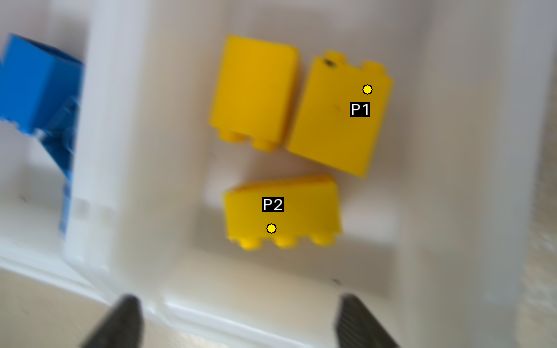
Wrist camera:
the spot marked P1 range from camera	0.133 m
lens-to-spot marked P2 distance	0.144 m
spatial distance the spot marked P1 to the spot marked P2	0.066 m
